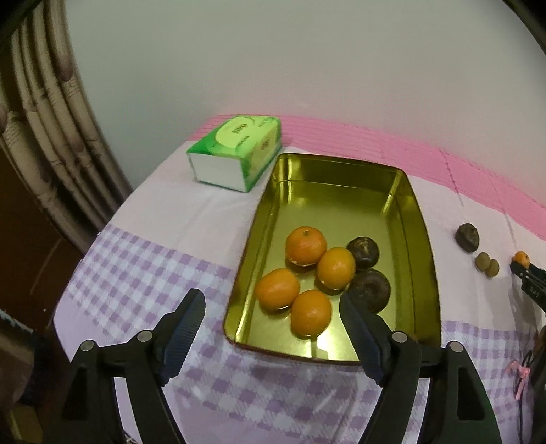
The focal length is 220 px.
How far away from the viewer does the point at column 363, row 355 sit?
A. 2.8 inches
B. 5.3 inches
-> A
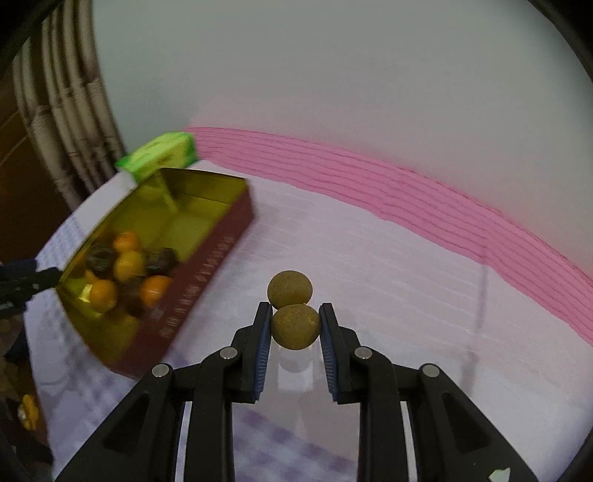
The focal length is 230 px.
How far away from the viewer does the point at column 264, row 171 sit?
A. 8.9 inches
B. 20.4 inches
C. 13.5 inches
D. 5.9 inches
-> C
